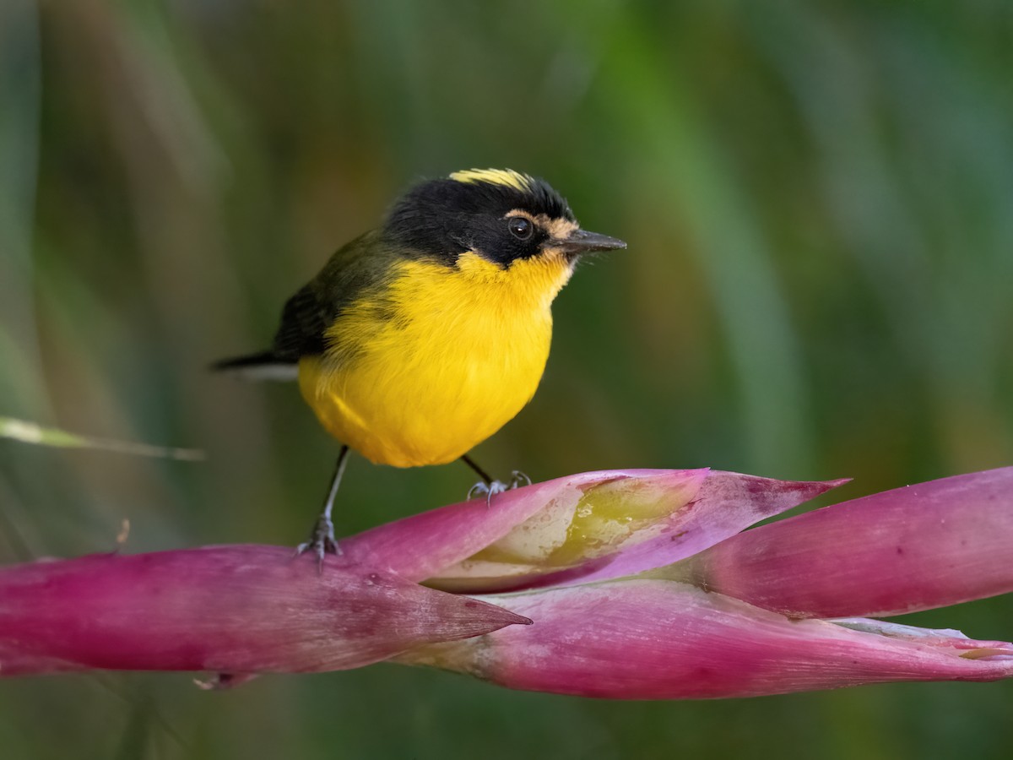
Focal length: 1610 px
Q1. What would you say the width of the bird at 429,324 is? Use inches. Number only.
A1. 1.7

